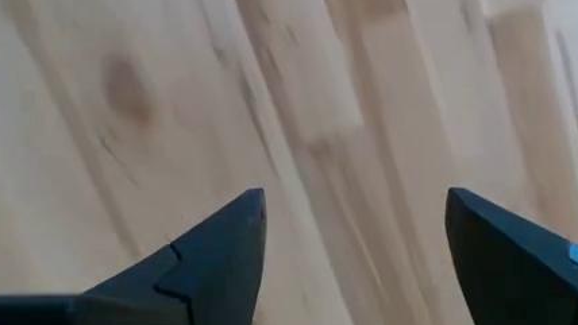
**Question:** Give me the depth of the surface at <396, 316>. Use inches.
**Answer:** About 10 inches from the camera.

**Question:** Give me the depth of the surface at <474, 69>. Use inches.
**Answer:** About 10 inches from the camera.

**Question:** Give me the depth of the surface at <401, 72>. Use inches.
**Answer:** About 9 inches from the camera.

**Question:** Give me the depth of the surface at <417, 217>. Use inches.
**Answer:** About 10 inches from the camera.

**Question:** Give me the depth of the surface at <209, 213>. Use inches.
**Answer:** About 9 inches from the camera.

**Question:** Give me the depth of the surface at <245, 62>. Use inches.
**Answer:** About 9 inches from the camera.

